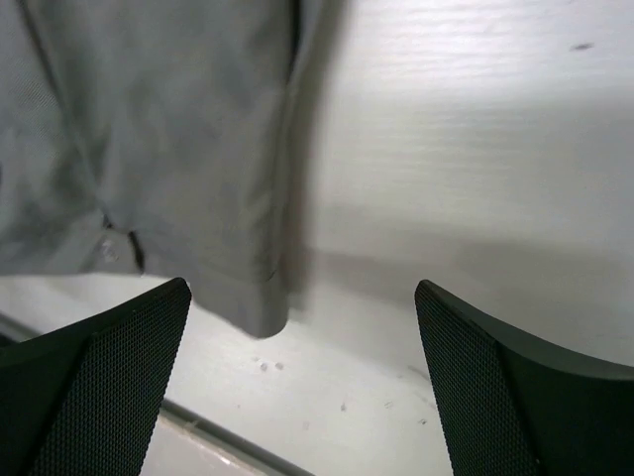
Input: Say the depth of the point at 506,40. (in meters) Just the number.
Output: 0.127
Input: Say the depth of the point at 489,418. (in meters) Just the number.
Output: 0.087
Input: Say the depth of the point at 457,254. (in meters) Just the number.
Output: 0.168
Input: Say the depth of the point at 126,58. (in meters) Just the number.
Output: 0.185
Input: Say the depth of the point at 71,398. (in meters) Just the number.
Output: 0.079
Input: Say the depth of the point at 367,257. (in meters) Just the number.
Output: 0.192
